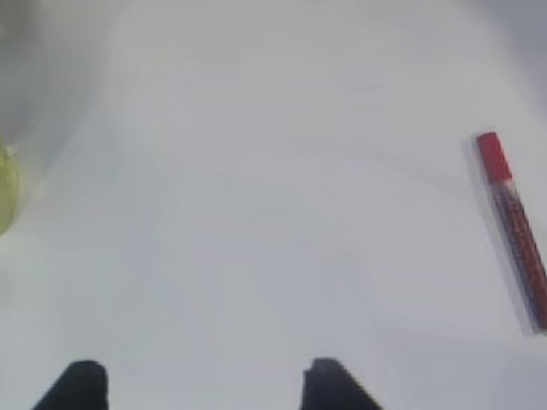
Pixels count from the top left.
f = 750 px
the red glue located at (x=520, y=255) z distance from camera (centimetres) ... 49
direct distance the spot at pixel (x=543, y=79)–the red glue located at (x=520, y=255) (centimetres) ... 12
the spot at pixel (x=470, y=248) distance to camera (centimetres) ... 49
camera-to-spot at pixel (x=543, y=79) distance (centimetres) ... 52
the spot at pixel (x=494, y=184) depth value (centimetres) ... 50
